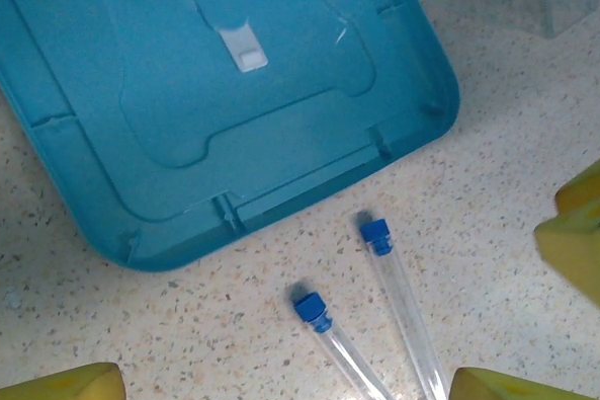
### If you rotated the image a full 360 degrees, which side of the blue cap at pixel (375, 233) would the lid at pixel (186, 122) be on, right or left?
left

### In a horizontally mirrored copy of this shot, the lid sits on which side of the blue cap at pixel (375, 233), right or left?
right

